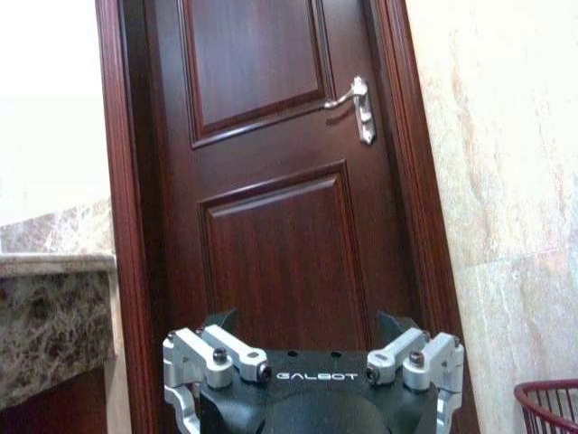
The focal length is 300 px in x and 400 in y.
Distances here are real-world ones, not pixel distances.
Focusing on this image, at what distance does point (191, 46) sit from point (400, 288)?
2.787 ft

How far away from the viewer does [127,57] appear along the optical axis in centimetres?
87.0

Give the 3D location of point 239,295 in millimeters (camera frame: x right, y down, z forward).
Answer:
(-158, 167, 869)

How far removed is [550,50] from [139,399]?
1.184 meters

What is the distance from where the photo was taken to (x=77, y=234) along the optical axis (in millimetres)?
829

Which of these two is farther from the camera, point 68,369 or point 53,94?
point 53,94

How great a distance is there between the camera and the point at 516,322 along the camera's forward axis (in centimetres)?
64.6

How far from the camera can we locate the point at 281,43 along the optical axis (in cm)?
89.9

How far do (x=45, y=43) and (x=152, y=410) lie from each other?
908mm

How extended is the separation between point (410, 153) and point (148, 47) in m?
0.865

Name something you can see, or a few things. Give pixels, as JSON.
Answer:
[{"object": "hamper", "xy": [548, 406]}]

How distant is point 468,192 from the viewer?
68.2cm

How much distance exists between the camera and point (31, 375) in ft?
1.914

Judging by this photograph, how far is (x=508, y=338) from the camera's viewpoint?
0.647 m

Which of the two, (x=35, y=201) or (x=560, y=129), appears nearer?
(x=560, y=129)

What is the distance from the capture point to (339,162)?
2.762 ft

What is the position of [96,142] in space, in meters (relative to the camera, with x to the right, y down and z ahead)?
(-0.584, -0.171, 0.865)
